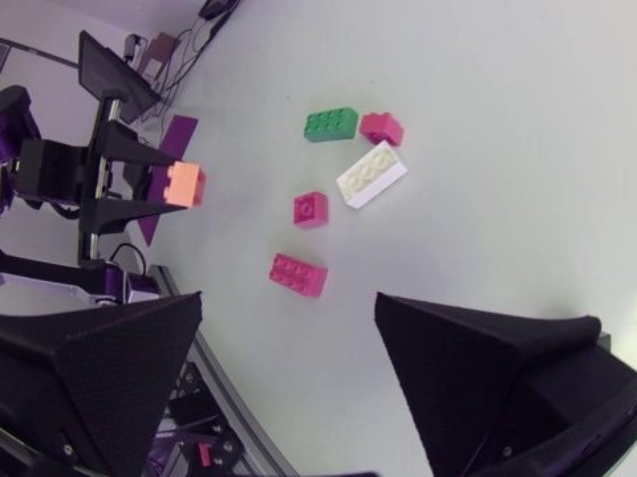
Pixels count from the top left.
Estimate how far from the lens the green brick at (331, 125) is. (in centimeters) 31.6cm
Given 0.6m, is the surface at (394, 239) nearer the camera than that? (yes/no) yes
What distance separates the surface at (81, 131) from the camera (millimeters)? 1770mm
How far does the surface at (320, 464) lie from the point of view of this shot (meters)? 0.255m
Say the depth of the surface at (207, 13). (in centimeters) 83.9cm
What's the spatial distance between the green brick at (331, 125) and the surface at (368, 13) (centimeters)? 20.6cm
